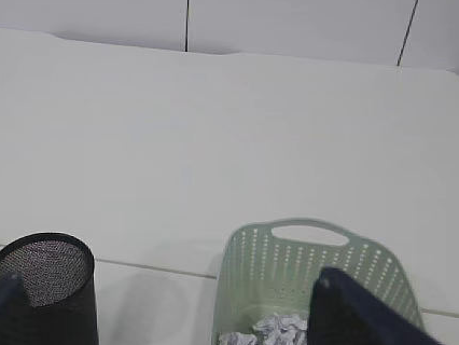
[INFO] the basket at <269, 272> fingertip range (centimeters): 40.6
